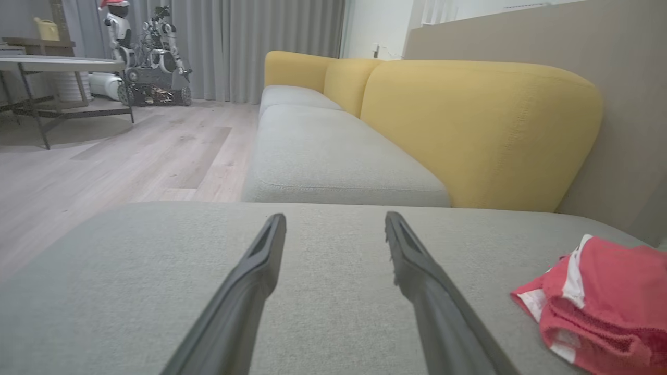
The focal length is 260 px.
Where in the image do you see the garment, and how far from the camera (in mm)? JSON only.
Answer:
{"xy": [599, 291], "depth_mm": 237}

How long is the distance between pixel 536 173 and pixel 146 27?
3.60 metres

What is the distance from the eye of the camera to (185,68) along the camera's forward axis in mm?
2781

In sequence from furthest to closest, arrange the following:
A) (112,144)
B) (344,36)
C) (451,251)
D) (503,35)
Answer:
(344,36) → (112,144) → (503,35) → (451,251)

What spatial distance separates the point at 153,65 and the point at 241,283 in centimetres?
351.8

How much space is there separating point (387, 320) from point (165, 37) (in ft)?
11.50

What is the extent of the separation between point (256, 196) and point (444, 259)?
428mm

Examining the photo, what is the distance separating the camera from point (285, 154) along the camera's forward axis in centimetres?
70.2

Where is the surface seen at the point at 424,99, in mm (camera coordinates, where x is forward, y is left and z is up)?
(930, -336, 366)

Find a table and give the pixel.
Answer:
(52, 67)

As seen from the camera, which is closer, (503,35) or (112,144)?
(503,35)

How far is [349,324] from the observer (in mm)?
236

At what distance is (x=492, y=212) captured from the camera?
1.721 feet

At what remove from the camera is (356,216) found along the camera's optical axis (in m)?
0.42

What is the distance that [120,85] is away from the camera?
2.44 metres

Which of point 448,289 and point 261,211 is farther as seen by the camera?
point 261,211

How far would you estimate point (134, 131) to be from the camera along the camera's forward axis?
5.942 ft

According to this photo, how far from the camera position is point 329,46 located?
131.77 inches

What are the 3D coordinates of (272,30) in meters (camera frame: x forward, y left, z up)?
(3.136, 0.760, 2.107)
